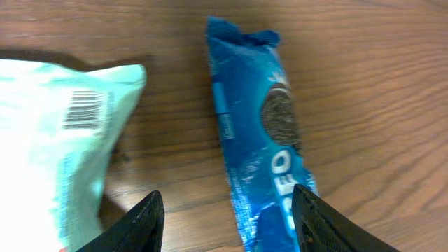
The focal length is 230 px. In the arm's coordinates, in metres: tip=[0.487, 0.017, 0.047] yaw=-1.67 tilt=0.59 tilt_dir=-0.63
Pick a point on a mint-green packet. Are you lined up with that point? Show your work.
Mint-green packet: at (63, 140)
Spot straight below the gripper: (196, 185)
Gap right in the picture ~ -0.065 m
Gap up in the picture ~ 0.028 m
Picture right, in the arm's axes = (cos(yaw), sin(yaw)) = (cos(-1.67), sin(-1.67)) = (-0.099, -0.995)
Picture up, in the arm's axes = (-sin(yaw), cos(yaw)) = (0.995, -0.099)
Move = gap right * picture right + gap up * picture up = -0.065 * (-0.099, -0.995) + 0.028 * (0.995, -0.099) = (0.034, 0.062) m
Target = tip + move = (0.487, 0.017) + (0.034, 0.062) = (0.521, 0.079) m
Length of the move = sqrt(0.034**2 + 0.062**2) = 0.071 m
Lined up (within 0.02 m)? 0.071 >= 0.02, so no
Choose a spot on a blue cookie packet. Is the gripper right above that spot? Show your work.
Blue cookie packet: at (255, 133)
Spot straight below the gripper: (196, 185)
Gap right in the picture ~ 0.027 m
Gap up in the picture ~ 0.033 m
Picture right, in the arm's axes = (cos(yaw), sin(yaw)) = (cos(-1.67), sin(-1.67)) = (-0.099, -0.995)
Picture up, in the arm's axes = (-sin(yaw), cos(yaw)) = (0.995, -0.099)
Move = gap right * picture right + gap up * picture up = 0.027 * (-0.099, -0.995) + 0.033 * (0.995, -0.099) = (0.030, -0.030) m
Target = tip + move = (0.487, 0.017) + (0.030, -0.030) = (0.517, -0.013) m
Length of the move = sqrt(0.030**2 + (-0.030)**2) = 0.042 m
Lined up (within 0.02 m)? 0.042 >= 0.02, so no
